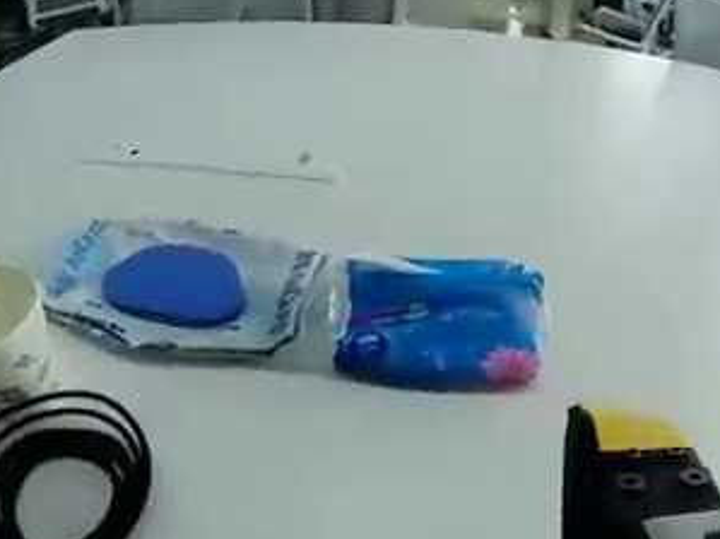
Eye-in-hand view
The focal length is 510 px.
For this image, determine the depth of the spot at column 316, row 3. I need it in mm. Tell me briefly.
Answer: Maybe 1233 mm.
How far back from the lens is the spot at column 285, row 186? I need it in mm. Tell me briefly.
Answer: Depth: 498 mm.
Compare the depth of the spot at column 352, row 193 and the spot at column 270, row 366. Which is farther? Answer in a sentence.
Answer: The more distant is the spot at column 352, row 193.
